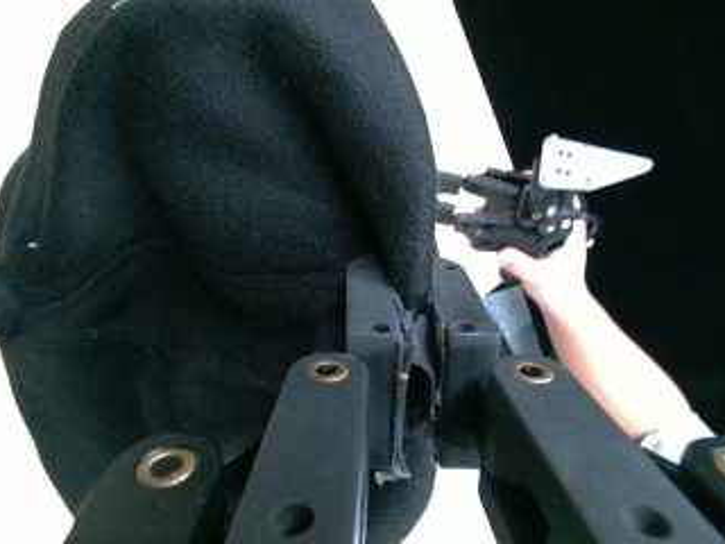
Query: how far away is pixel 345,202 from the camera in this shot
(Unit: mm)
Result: 124 mm
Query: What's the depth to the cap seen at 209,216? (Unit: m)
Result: 0.123 m
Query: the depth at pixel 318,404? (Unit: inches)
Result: 2.6 in
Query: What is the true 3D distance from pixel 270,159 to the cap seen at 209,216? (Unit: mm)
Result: 21 mm
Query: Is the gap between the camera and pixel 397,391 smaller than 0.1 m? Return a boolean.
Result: True
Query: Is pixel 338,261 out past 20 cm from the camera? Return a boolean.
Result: False
